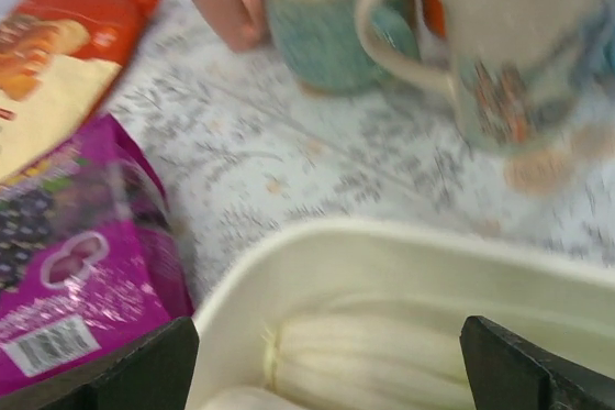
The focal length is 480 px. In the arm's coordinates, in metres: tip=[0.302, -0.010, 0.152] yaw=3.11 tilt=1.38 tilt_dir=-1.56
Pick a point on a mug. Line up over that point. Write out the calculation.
Mug: pixel (334, 68)
Where the gripper would land: (373, 394)
Offset right in the image ~ -0.016 m
Offset up in the image ~ 0.224 m
Image right, in the arm's axes = (cos(yaw), sin(yaw)) = (cos(3.11), sin(3.11)) = (-1.000, 0.032)
Image up, in the arm's axes = (-sin(yaw), cos(yaw)) = (-0.032, -1.000)
Move = offset right * image right + offset up * image up = -0.016 * (-1.000, 0.032) + 0.224 * (-0.032, -1.000) = (0.009, -0.225) m
Goal = tip + move = (0.302, -0.010) + (0.009, -0.225) = (0.311, -0.235) m
Distance to move = sqrt(0.009**2 + (-0.225)**2) = 0.225 m
Lined up already (within 0.02 m)? 0.225 >= 0.02, so no
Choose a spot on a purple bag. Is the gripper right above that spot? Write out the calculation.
Purple bag: pixel (65, 272)
Where the gripper would land: (373, 394)
Offset right in the image ~ -0.167 m
Offset up in the image ~ 0.071 m
Image right, in the arm's axes = (cos(yaw), sin(yaw)) = (cos(3.11), sin(3.11)) = (-1.000, 0.032)
Image up, in the arm's axes = (-sin(yaw), cos(yaw)) = (-0.032, -1.000)
Move = offset right * image right + offset up * image up = -0.167 * (-1.000, 0.032) + 0.071 * (-0.032, -1.000) = (0.165, -0.076) m
Goal = tip + move = (0.302, -0.010) + (0.165, -0.076) = (0.467, -0.086) m
Distance to move = sqrt(0.165**2 + (-0.076)**2) = 0.182 m
Lined up (within 0.02 m)? 0.182 >= 0.02, so no
